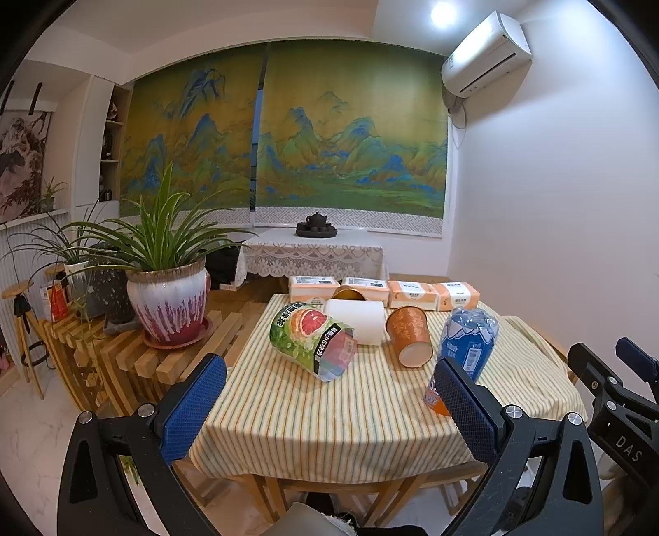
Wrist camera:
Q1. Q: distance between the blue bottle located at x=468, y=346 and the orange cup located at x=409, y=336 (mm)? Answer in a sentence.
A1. Taking depth into account, the blue bottle located at x=468, y=346 and the orange cup located at x=409, y=336 are 127 mm apart.

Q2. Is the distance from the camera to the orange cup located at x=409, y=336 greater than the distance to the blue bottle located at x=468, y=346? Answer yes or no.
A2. Yes.

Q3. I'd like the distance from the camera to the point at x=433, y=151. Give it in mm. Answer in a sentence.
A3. Relative to the camera, the point at x=433, y=151 sits at a depth of 1677 mm.

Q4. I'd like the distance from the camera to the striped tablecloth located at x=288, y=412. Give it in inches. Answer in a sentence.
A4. Relative to the camera, the striped tablecloth located at x=288, y=412 sits at a depth of 10.5 in.

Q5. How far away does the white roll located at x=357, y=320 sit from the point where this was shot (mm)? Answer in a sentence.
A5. The white roll located at x=357, y=320 is at a depth of 389 mm.

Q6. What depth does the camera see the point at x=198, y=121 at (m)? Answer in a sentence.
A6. Looking through the camera, the point at x=198, y=121 is about 1.576 m away.

